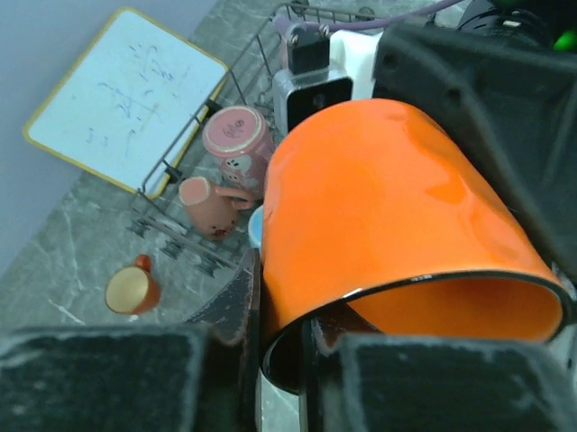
If a detector's box slid from the large orange mug seen at (403, 236) onto the small orange mug seen at (132, 292) by mistake, did it slide left or right? -> left
If the camera may only move in a straight line, which of the small orange mug seen at (132, 292) or the large orange mug seen at (403, 236) is the shorter trip to bump? -> the large orange mug
